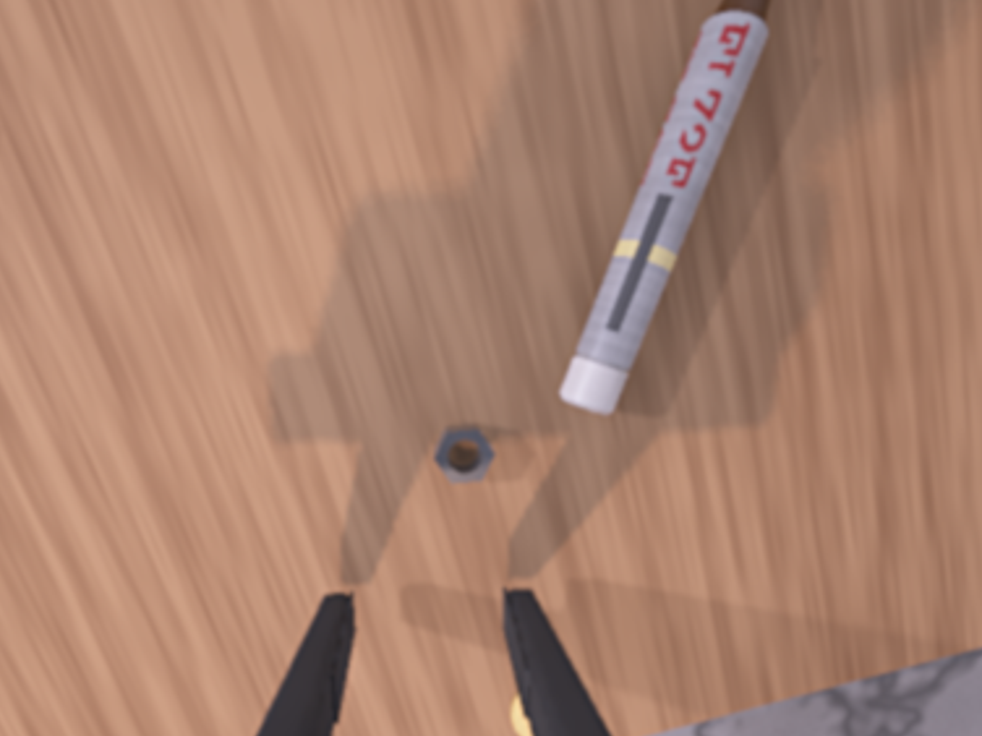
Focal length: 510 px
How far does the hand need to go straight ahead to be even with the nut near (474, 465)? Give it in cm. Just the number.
0.9
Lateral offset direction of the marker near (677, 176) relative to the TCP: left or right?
right
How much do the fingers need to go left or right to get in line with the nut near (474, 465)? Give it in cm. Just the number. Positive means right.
1.1
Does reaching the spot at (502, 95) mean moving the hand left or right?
right
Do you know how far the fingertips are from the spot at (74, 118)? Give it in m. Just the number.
0.137
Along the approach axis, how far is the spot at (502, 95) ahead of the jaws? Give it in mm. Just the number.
18
